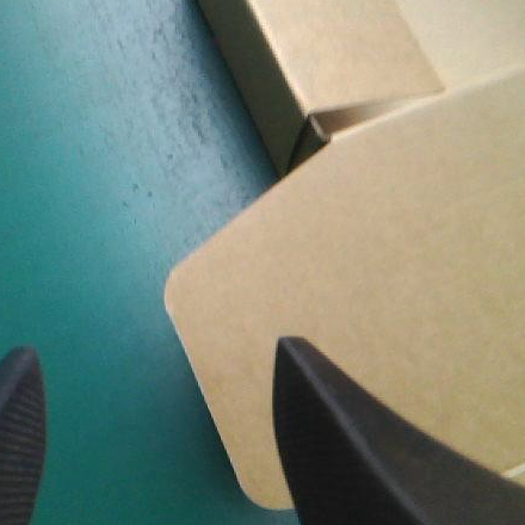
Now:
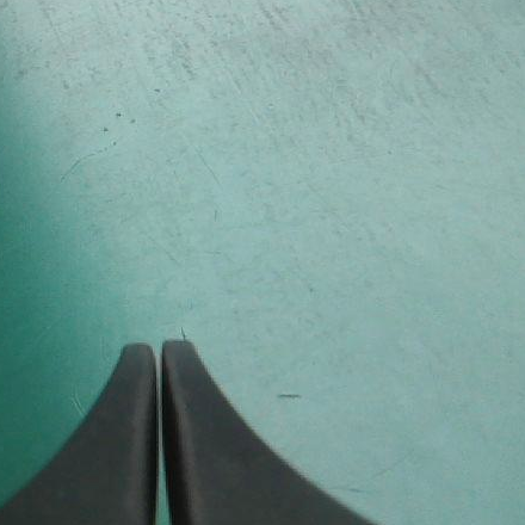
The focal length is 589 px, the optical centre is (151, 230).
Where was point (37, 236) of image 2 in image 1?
[76, 327]
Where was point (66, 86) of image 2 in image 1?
[80, 151]
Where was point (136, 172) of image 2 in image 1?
[156, 255]
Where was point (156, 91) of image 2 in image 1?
[168, 156]
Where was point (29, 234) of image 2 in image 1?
[68, 324]
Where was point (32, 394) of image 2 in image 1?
[92, 478]
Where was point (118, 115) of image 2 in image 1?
[134, 186]
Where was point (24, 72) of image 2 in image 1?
[37, 132]
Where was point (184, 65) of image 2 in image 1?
[192, 122]
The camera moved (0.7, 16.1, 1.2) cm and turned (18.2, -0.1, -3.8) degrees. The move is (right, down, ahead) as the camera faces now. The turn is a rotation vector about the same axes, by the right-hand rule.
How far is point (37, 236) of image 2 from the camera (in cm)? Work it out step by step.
In image 1: (76, 327)
Lens distortion: small
Without the rotation = (76, 327) rotated by (-18.2, 0.1, 3.8) degrees = (55, 531)
Disparity in y = 531 - 236 = 295 px
Pixels from centre = 531 - 230 = 301 px
Depth = (focal length * move down - pixels from centre * move ahead) / disparity = (589 * 16.1 - 301 * 1.2) / 295 = (9482.9 - 361.2) / 295 = 9121.7 / 295 = 30.9 cm
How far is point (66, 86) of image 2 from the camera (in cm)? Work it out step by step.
In image 1: (80, 151)
Lens distortion: small
Without the rotation = (80, 151) rotated by (-18.2, 0.1, 3.8) degrees = (80, 335)
Disparity in y = 335 - 86 = 249 px
Pixels from centre = 335 - 230 = 105 px
Depth = (focal length * move down - pixels from centre * move ahead) / disparity = (589 * 16.1 - 105 * 1.2) / 249 = (9482.9 - 126) / 249 = 9356.9 / 249 = 37.6 cm
